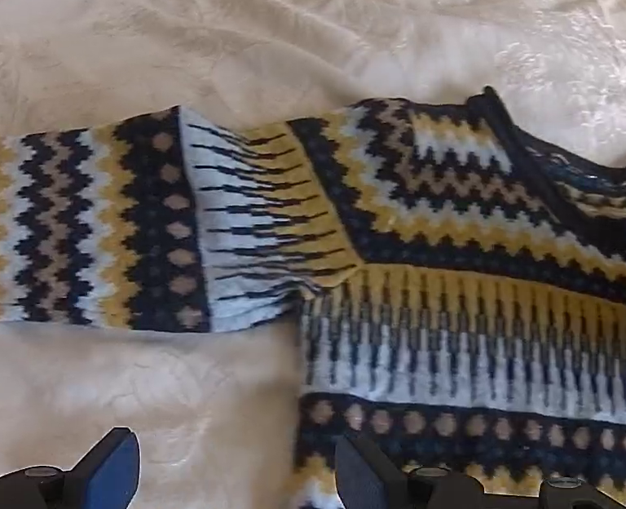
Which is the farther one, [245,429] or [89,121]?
[89,121]

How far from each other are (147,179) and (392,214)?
0.148 m

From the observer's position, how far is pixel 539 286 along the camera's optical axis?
1.194 ft

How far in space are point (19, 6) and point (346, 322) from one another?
36.3cm

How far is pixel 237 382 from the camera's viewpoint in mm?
304

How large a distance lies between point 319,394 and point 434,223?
13.9 cm

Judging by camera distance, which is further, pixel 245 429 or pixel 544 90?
pixel 544 90

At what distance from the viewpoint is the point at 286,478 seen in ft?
0.897

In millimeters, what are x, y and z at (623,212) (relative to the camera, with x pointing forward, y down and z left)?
(411, -34, -229)

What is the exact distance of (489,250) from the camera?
373 millimetres

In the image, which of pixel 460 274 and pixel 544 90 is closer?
pixel 460 274

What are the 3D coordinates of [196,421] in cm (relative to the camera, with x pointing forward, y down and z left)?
(28.6, 8.1, 5.6)

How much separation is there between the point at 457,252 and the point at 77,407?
0.235m

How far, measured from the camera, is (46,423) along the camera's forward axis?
10.54 inches

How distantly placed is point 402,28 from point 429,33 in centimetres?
2.3

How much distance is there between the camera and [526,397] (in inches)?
12.58

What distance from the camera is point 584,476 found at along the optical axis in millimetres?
296

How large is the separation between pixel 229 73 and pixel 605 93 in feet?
1.063

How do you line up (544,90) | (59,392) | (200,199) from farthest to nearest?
(544,90) → (200,199) → (59,392)

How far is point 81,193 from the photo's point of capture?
33.8 cm

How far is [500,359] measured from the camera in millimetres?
330

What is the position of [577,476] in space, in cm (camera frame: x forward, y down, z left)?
(29.6, 11.7, -14.7)

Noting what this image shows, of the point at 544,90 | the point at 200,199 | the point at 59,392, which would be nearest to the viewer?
the point at 59,392
